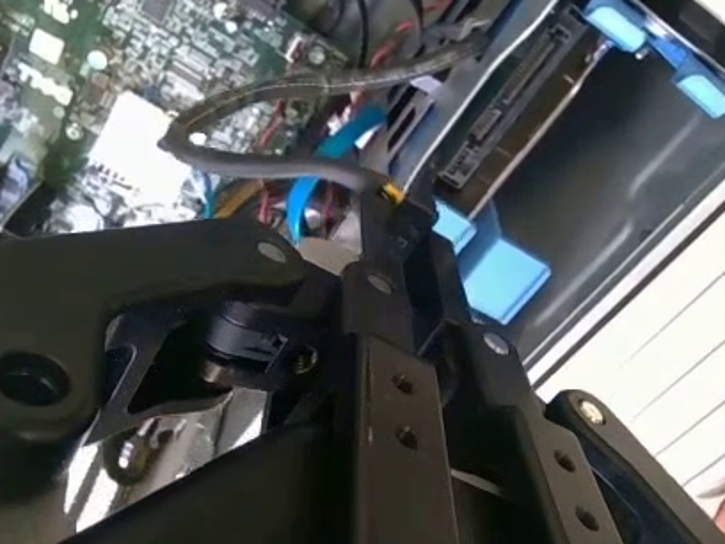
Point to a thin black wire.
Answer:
[235, 98]

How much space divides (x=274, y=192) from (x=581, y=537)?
24.2 cm

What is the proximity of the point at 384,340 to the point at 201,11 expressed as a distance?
0.262 metres

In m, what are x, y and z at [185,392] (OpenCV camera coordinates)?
(-0.027, 0.018, 0.106)

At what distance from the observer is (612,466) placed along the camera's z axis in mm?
108

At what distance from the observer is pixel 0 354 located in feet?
0.230

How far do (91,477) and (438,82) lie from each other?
0.317 m

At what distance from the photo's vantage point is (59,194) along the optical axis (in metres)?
0.372

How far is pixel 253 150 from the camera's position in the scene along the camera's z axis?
349mm

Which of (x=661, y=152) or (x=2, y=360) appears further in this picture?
(x=661, y=152)

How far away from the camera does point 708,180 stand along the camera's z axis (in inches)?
7.95

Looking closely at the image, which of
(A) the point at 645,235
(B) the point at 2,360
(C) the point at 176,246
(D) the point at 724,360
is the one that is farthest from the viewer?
(D) the point at 724,360

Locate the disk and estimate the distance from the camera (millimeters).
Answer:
(516,116), 204 millimeters

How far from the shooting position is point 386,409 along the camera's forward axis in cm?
8.6

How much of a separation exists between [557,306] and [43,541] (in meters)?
0.199

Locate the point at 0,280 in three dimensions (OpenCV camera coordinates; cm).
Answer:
(-4.0, 0.1, 7.8)

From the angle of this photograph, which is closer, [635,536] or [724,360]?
[635,536]

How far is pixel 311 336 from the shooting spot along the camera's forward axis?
0.364ft

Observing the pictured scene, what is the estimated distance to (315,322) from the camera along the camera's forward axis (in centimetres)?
11.0
